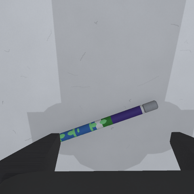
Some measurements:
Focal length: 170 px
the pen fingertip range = 1.6 centimeters
